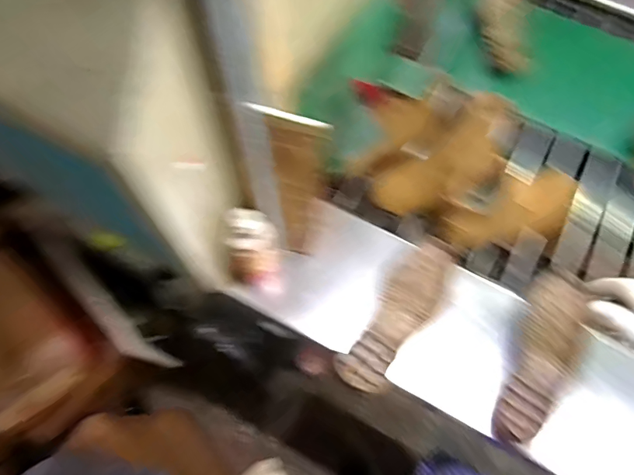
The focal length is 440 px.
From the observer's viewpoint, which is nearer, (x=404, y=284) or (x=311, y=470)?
(x=404, y=284)

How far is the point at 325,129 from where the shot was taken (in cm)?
47.2

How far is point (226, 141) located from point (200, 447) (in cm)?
98.3

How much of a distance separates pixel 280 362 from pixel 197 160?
1070 mm

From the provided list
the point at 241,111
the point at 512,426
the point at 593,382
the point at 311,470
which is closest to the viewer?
the point at 241,111

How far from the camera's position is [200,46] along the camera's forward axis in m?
0.392

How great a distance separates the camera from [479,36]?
100.8 centimetres

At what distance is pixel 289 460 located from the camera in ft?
4.117

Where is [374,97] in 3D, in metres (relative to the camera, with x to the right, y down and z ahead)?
(0.102, -0.250, 0.794)

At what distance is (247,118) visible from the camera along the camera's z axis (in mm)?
470

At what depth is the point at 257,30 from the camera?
39.9 centimetres

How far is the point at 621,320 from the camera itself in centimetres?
52.9

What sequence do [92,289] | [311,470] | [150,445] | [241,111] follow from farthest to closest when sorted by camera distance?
[311,470] > [150,445] > [92,289] > [241,111]

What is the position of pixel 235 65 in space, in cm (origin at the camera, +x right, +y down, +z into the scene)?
(-7.6, -16.0, 41.8)

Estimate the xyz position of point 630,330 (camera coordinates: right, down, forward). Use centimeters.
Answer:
(37.5, 11.1, 51.8)

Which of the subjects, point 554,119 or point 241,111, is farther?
point 554,119

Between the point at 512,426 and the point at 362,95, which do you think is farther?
the point at 362,95

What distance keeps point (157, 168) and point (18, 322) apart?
89.9cm

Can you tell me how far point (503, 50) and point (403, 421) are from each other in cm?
104.1

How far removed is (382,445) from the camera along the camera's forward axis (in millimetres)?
1297

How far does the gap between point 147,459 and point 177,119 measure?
953 mm

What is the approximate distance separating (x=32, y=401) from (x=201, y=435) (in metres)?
0.422

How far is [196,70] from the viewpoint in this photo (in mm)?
411
